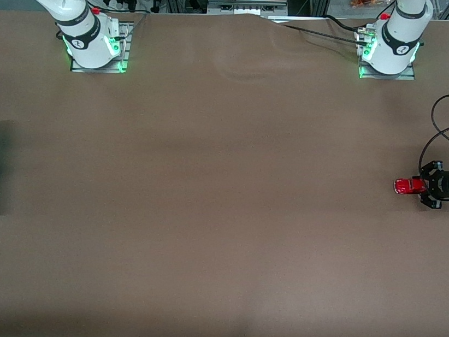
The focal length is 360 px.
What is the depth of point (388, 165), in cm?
113.7
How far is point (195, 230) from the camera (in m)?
1.07
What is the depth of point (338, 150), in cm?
115.3
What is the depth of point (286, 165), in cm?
114.0
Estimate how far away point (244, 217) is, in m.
1.08
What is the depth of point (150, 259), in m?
1.04
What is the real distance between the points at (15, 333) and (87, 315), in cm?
20.1
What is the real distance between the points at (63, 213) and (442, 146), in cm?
122.1
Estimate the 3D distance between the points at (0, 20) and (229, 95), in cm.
92.1
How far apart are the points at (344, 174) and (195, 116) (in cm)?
52.7
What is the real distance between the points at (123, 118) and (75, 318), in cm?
63.8
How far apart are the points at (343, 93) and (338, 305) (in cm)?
69.5
